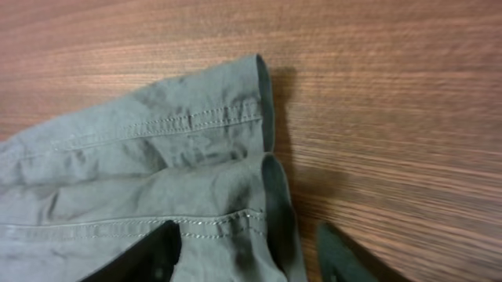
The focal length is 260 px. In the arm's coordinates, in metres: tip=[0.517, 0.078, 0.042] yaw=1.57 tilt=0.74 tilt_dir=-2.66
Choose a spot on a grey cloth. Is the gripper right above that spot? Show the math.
Grey cloth: pixel (155, 157)
Going straight down, the gripper lands at: (279, 222)
Offset right in the picture ≈ -0.091 m
Offset up in the picture ≈ 0.040 m
Picture right, in the arm's axes = (cos(yaw), sin(yaw)) = (cos(1.57), sin(1.57)) = (0.001, 1.000)
Picture up, in the arm's axes = (-sin(yaw), cos(yaw)) = (-1.000, 0.001)
Move = offset right × picture right + offset up × picture up = -0.091 × (0.001, 1.000) + 0.040 × (-1.000, 0.001) = (-0.040, -0.091) m
New position = tip + move = (0.517, 0.078) + (-0.040, -0.091) = (0.477, -0.013) m
Length of the move = √((-0.040)² + (-0.091)²) = 0.099 m
Lined up (within 0.02 m)? 0.099 ≥ 0.02, so no
